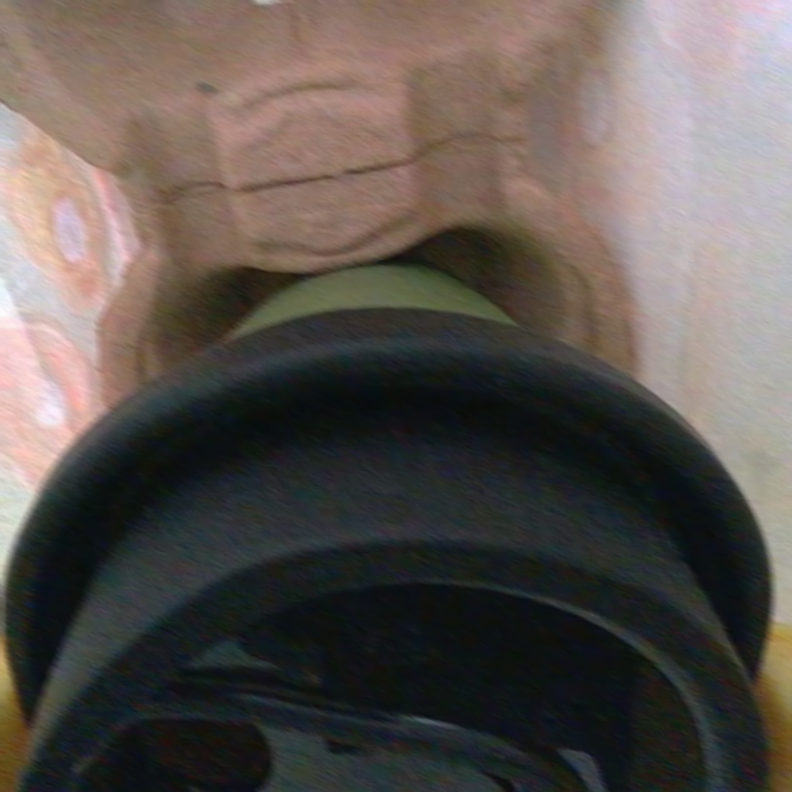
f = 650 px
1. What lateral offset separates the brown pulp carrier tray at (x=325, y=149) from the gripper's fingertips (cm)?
1.1 centimetres left
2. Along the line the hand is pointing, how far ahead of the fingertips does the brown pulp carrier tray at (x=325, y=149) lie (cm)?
6.5 centimetres
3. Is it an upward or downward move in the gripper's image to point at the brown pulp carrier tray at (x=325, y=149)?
up
